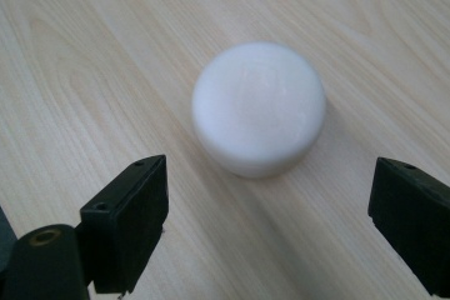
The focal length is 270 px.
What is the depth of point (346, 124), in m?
0.160
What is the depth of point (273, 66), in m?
0.129
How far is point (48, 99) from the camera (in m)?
0.165
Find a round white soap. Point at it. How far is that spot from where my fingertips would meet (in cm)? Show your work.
Where the fingertips would meet: pixel (263, 165), depth ≈ 11.2 cm
Round white soap: pixel (259, 101), depth ≈ 12.4 cm
Forward = object depth − fingertip depth = 12.4 − 11.2 = 1.2 cm
Right of the fingertips ≈ -0.1 cm
Down from the fingertips ≈ -2.8 cm
Straight-line distance = √(forward² + right² + down²) = √(1.2² + (-0.1)² + (-2.8)²) = 3.0 cm
